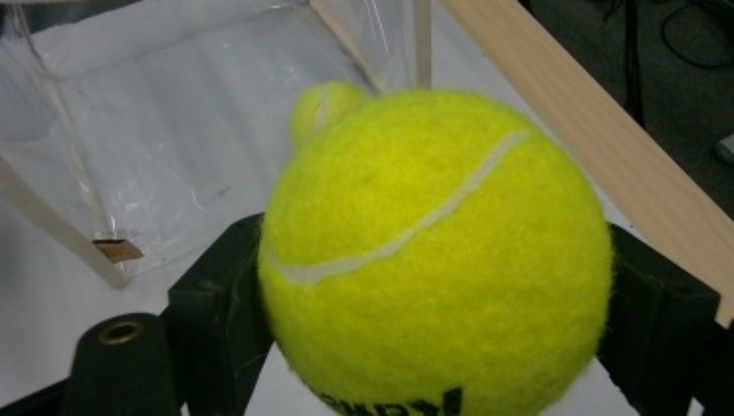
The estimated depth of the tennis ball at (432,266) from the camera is 2.3 inches.
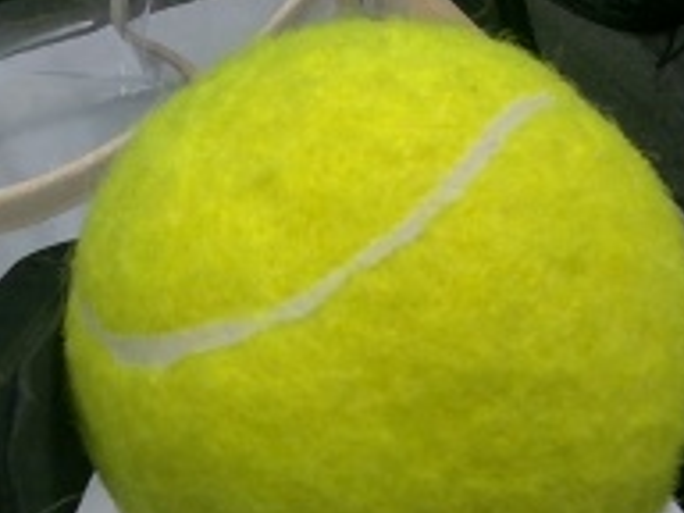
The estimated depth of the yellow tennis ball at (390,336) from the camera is 2.4 inches.
